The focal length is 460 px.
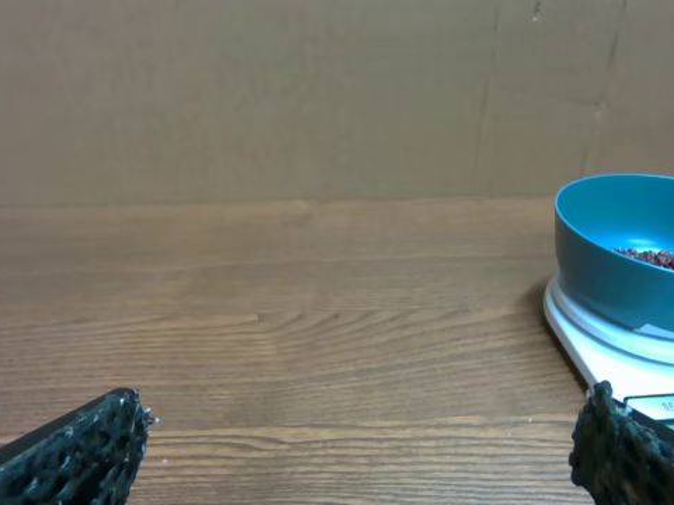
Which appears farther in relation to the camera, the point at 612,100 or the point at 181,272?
the point at 612,100

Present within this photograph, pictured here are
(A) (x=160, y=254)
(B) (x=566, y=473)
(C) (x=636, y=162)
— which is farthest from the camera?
(C) (x=636, y=162)

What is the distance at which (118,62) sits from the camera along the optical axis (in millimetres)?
548

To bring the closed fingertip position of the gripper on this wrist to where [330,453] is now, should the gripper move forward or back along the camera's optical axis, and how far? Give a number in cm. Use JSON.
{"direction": "forward", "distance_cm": 18.5}

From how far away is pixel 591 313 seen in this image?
318 mm

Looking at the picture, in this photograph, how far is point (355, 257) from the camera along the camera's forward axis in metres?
0.48

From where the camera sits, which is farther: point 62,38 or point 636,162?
point 636,162

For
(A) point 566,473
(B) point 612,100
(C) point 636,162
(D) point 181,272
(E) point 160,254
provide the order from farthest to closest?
(C) point 636,162 > (B) point 612,100 > (E) point 160,254 > (D) point 181,272 > (A) point 566,473

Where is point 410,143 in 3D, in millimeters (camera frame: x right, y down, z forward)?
(96, -140, 583)

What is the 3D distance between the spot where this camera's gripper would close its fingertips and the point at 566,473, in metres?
0.23

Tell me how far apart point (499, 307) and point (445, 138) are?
0.874 ft

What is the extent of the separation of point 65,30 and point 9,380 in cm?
39.6

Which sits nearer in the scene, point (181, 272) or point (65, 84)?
point (181, 272)

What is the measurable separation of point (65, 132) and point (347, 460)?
0.54 metres

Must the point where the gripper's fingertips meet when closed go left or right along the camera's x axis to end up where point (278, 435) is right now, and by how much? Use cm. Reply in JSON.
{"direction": "left", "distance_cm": 4.2}

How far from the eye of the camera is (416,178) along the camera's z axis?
1.990ft

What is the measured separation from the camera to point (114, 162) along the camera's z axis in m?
0.61

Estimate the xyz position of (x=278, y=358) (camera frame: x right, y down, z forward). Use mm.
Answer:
(-44, 82, 357)

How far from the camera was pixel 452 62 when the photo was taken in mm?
532

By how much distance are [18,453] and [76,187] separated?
0.65m

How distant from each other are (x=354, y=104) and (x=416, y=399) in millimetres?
378

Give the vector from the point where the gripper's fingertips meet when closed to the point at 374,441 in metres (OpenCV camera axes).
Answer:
(0.018, 0.085, 0.191)

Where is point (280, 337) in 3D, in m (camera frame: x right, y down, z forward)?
(-0.046, 0.070, 0.378)

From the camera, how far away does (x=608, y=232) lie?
39.0 cm

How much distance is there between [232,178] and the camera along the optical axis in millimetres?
615

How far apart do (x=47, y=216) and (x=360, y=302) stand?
1.465ft

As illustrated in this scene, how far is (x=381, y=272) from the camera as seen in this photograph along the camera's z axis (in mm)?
456
